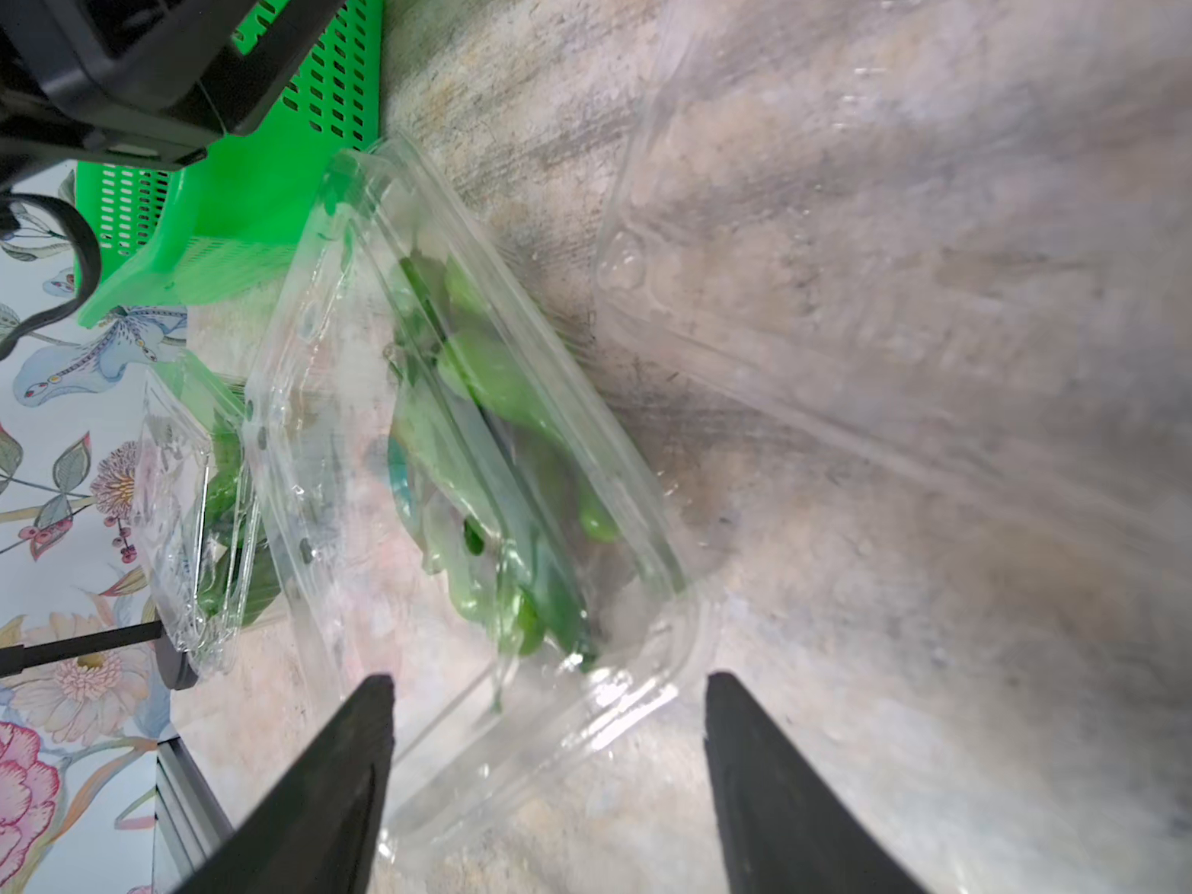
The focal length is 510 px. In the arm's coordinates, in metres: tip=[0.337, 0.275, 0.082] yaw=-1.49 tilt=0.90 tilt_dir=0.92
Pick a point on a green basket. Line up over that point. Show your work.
Green basket: pixel (196, 232)
Going straight down, the gripper lands at: (716, 630)
Offset right in the image: about -0.189 m
Offset up in the image: about 0.136 m
Image right, in the arm's axes = (cos(yaw), sin(yaw)) = (cos(-1.49), sin(-1.49)) = (0.081, -0.997)
Image up, in the arm's axes = (-sin(yaw), cos(yaw)) = (0.997, 0.081)
Move = offset right * image right + offset up * image up = -0.189 * (0.081, -0.997) + 0.136 * (0.997, 0.081) = (0.120, 0.199) m
New position = tip + move = (0.337, 0.275) + (0.120, 0.199) = (0.457, 0.474) m
Length of the move = sqrt(0.120^2 + 0.199^2) = 0.232 m
Lined up before moving (within 0.02 m)? 0.232 >= 0.02, so no
